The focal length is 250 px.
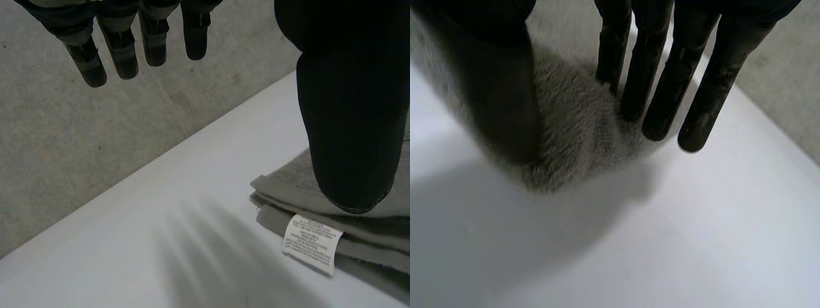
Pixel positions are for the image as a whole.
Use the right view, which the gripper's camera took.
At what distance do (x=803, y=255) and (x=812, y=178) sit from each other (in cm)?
20.6

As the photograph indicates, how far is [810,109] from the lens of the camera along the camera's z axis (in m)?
0.538

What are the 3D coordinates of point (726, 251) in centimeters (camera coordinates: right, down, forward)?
(13.6, 11.9, 30.0)

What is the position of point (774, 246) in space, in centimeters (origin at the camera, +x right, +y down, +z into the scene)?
(22.0, 12.9, 34.1)

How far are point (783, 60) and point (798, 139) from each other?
0.586 feet

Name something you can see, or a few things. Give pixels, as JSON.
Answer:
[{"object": "towel", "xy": [577, 128]}]

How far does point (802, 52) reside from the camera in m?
0.521

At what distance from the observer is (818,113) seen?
20.94 inches

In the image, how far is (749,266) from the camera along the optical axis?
0.303 metres

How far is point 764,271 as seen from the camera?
0.309 meters

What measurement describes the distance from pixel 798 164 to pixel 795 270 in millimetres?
250

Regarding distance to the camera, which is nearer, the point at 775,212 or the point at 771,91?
the point at 775,212

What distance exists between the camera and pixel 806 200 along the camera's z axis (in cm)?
43.6

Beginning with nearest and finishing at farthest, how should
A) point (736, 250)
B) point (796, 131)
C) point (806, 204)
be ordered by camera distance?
point (736, 250), point (806, 204), point (796, 131)

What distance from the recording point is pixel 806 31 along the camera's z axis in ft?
1.665

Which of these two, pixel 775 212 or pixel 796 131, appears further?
pixel 796 131

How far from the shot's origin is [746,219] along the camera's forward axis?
343 mm

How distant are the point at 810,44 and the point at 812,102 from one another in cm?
11.9
